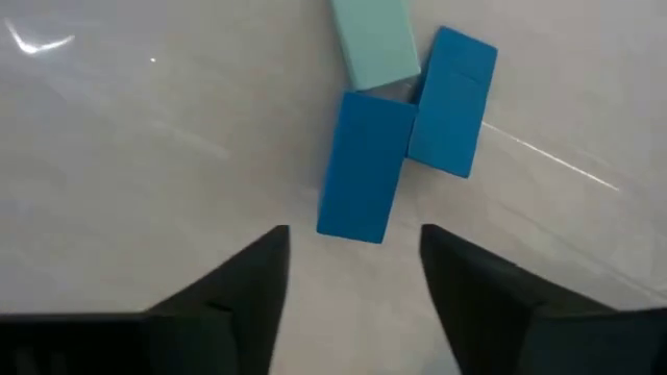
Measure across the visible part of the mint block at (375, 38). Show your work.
Actual span ≈ 3.0 cm
Endpoints: (342, 47), (411, 29)
Span in the image = √((411 - 342)² + (47 - 29)²) = 71 px
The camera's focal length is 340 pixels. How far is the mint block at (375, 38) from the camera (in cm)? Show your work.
Depth = focal length × actual span / span in the image = 340 × 3.0 / 71 = 14.4 cm
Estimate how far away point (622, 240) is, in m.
0.178
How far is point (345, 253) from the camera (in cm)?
18.0
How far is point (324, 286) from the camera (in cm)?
18.5
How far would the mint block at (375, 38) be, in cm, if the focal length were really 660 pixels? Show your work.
Depth = focal length × actual span / span in the image = 660 × 3.0 / 71 = 27.9 cm
